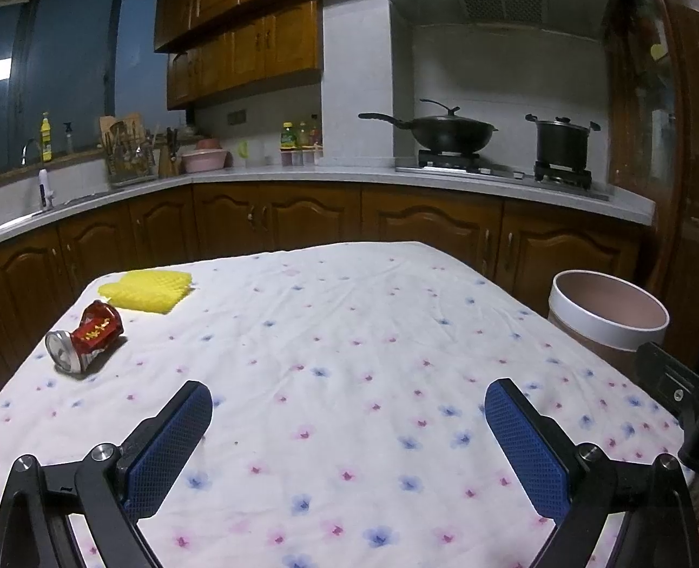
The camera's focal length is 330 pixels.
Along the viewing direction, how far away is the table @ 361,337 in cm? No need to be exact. 36 cm
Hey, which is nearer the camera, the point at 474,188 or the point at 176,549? The point at 176,549
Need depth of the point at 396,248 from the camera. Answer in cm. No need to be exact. 63 cm
